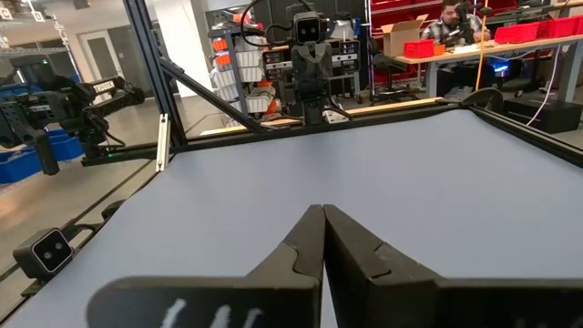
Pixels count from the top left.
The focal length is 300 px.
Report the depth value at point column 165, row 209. ~48.7 cm
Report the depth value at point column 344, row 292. ~7.5 cm
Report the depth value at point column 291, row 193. ~47.2 cm
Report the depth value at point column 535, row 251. ~29.4 cm
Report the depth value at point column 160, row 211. ~48.3 cm
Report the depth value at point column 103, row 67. ~425.8 cm
